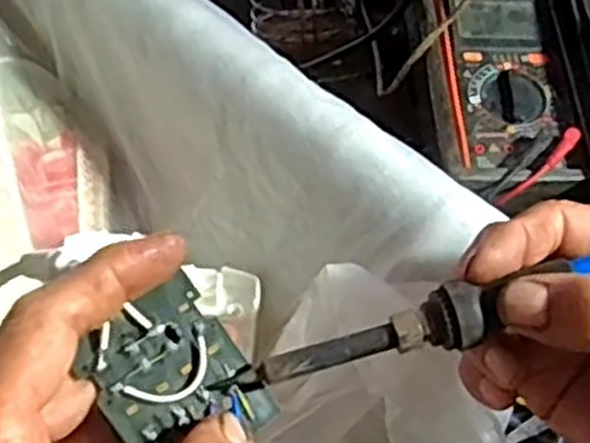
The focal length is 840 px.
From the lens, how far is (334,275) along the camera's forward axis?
0.341m

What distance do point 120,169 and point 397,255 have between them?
0.627 ft

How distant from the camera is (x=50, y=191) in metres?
0.457

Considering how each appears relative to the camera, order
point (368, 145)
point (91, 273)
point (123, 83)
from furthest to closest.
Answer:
point (123, 83) > point (368, 145) > point (91, 273)

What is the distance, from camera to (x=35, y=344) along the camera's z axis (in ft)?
0.792

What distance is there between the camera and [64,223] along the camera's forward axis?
451 mm

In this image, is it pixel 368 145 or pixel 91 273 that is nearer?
pixel 91 273

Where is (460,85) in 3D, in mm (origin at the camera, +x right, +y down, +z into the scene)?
(110, -90, 539)

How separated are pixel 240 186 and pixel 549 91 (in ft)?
0.782

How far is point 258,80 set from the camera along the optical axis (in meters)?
0.406

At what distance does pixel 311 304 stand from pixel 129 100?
169 millimetres

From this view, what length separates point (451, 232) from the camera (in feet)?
1.144

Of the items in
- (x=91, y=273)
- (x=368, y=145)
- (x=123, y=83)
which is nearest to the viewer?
(x=91, y=273)

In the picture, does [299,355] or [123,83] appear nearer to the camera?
[299,355]

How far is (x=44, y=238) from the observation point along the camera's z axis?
1.448 ft

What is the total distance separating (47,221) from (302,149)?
14.1cm

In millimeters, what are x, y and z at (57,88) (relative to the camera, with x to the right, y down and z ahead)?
(-133, -78, 510)

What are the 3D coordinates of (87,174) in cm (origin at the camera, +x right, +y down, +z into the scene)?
(-10.5, -2.7, 46.8)

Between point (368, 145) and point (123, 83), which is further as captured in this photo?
point (123, 83)

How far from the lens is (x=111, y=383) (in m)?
0.269

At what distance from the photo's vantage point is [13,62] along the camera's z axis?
50.2 cm

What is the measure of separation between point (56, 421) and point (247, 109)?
0.186 m

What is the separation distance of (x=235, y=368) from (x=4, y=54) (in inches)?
11.78
